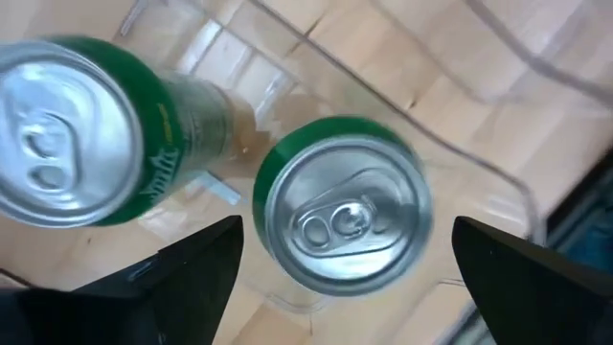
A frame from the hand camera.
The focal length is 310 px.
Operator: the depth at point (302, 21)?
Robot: 8.3 inches
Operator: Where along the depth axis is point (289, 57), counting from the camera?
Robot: 8.4 inches
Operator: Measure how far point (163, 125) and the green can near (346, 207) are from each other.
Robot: 2.6 inches
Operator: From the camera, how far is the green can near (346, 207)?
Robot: 4.2 inches
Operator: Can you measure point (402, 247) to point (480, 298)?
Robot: 1.1 inches
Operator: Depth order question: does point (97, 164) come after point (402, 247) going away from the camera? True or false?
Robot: False
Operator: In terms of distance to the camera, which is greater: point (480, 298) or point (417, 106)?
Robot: Point (417, 106)
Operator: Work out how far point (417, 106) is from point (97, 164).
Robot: 7.9 inches
